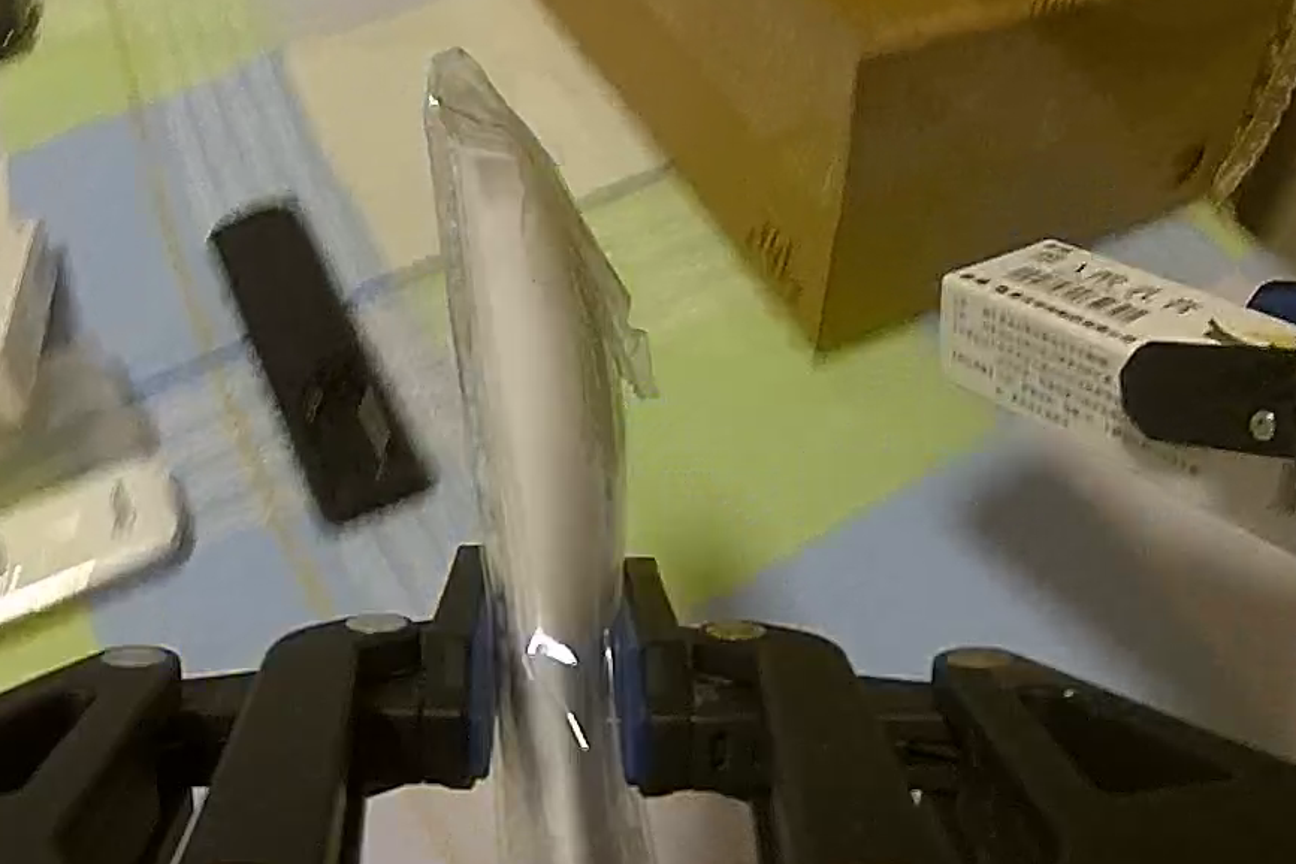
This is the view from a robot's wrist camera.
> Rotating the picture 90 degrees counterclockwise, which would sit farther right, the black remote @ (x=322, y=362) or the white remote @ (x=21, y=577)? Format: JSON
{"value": "the white remote"}
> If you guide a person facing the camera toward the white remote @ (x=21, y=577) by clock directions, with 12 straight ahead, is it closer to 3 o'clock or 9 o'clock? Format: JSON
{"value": "3 o'clock"}
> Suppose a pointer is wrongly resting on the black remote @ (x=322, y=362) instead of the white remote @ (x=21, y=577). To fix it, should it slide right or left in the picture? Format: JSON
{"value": "left"}
